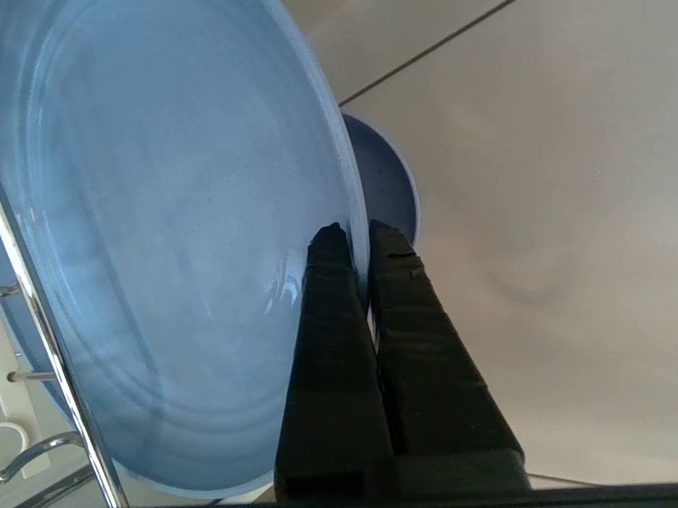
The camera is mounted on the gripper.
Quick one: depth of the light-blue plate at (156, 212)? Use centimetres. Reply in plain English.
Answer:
Measured from the camera, the light-blue plate at (156, 212) is 19.2cm away.
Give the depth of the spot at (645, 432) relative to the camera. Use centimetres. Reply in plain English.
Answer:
The estimated depth of the spot at (645, 432) from the camera is 28.6cm.
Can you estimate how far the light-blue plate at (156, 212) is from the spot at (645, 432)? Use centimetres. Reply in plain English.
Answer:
The vector from the spot at (645, 432) to the light-blue plate at (156, 212) has a length of 30.9cm.
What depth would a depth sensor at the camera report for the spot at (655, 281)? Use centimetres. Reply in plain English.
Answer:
The photo places the spot at (655, 281) at a depth of 26.2cm.
